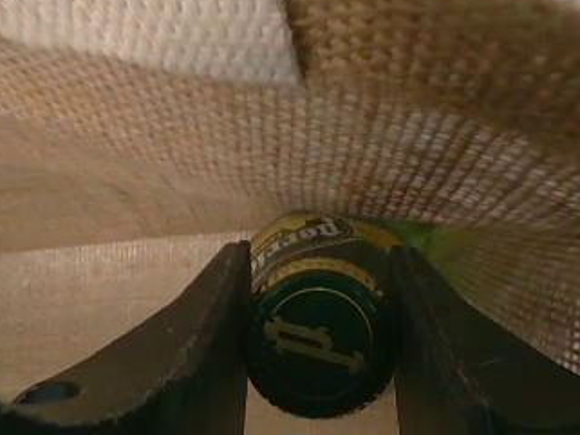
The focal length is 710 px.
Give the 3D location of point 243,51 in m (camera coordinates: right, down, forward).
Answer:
(-0.005, -0.019, 0.082)

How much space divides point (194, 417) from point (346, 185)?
5.5 centimetres

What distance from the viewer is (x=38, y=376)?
12.25 inches

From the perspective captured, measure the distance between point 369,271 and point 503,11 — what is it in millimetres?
71

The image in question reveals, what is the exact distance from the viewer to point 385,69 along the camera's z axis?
0.261 feet

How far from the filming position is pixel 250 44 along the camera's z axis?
0.08 meters

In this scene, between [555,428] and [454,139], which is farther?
[454,139]

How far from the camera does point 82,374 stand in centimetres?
8.5

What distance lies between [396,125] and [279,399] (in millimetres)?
57

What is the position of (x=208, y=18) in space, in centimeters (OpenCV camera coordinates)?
(-0.9, -2.2, 7.7)

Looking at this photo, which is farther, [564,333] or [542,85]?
[564,333]

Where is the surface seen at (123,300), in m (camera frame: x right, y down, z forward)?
(-0.071, 0.035, 0.311)

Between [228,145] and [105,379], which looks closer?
[105,379]

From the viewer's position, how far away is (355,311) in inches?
4.77

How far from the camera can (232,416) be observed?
0.374ft

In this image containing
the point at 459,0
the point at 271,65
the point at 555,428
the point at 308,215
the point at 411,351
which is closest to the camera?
the point at 555,428

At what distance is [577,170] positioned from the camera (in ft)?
0.29

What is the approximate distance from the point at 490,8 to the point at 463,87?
0.051 ft

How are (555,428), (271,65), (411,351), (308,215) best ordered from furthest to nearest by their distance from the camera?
(308,215) → (411,351) → (271,65) → (555,428)

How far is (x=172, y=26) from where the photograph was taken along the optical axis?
80 millimetres

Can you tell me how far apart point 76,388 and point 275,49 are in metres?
0.04

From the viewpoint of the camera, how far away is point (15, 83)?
0.12 m

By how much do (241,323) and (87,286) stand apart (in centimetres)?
20.4
